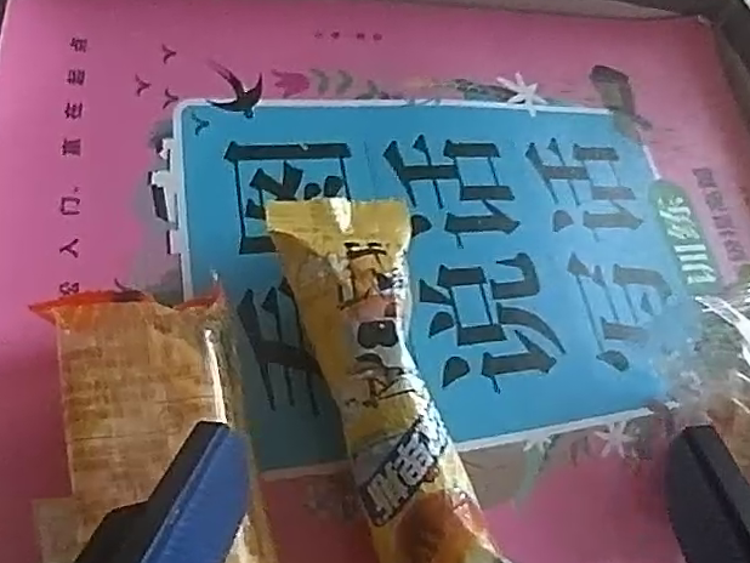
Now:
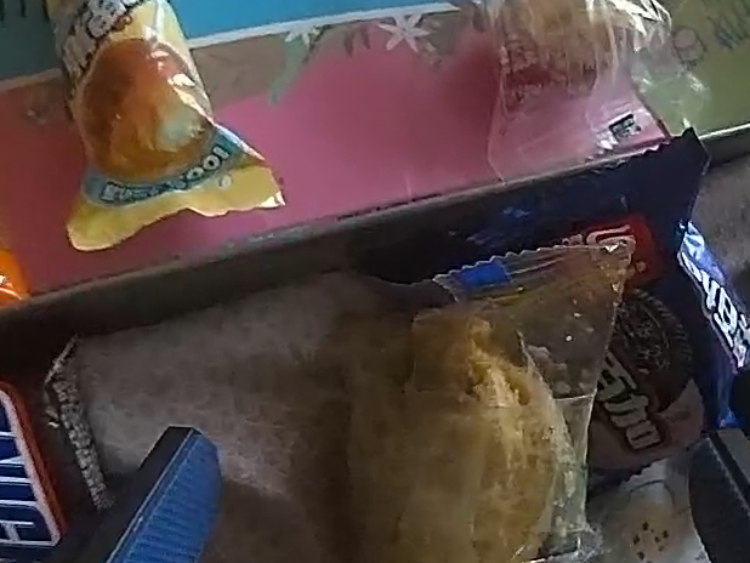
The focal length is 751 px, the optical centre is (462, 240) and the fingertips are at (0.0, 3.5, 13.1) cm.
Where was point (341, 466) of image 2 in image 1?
out of view
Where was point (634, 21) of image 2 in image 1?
out of view
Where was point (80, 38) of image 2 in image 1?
[391, 480]
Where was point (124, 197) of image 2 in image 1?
out of view
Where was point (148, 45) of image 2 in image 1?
[453, 498]
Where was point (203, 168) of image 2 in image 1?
out of view
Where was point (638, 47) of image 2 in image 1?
out of view
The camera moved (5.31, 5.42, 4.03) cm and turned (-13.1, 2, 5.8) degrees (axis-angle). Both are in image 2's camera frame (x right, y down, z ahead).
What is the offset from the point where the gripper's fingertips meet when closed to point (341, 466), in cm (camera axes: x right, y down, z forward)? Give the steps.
Match in image 1: out of view, so can't triangulate
Depth by eye ≈ 13.7 cm
Right of the camera ≈ -2.3 cm
Down from the camera ≈ 4.3 cm
Offset = (right, down, depth) − fingertips = (-2.3, 4.3, 13.7) − (0.0, 3.5, 13.1) = (-2.3, 0.8, 0.6) cm
Would closing now pinch that exact spot? maybe
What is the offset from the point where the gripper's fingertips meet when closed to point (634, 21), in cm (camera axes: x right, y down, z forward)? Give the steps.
Match in image 1: out of view, so can't triangulate
Depth by eye ≈ 15.9 cm
Right of the camera ≈ 3.8 cm
Down from the camera ≈ -4.9 cm
Offset = (right, down, depth) − fingertips = (3.8, -4.9, 15.9) − (0.0, 3.5, 13.1) = (3.8, -8.4, 2.8) cm
Would closing now pinch that exact spot? no
